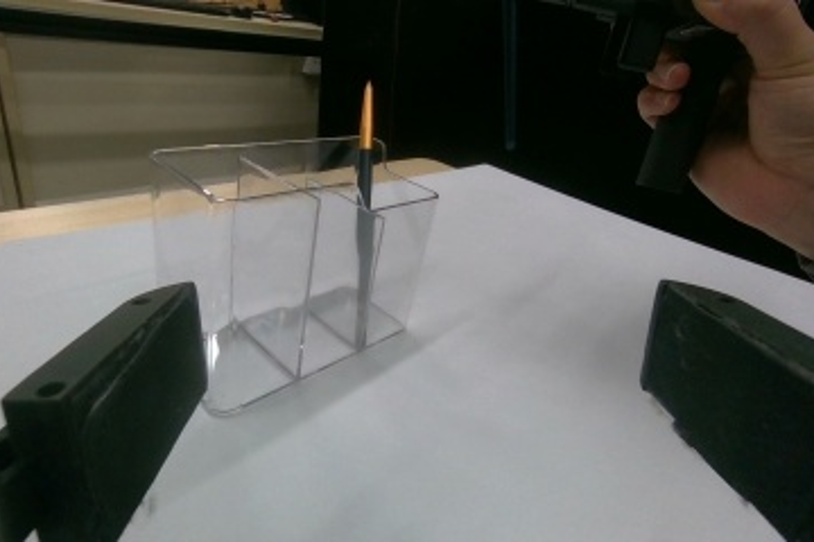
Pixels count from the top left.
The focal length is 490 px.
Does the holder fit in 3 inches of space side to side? no
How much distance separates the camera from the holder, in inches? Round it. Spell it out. eight inches
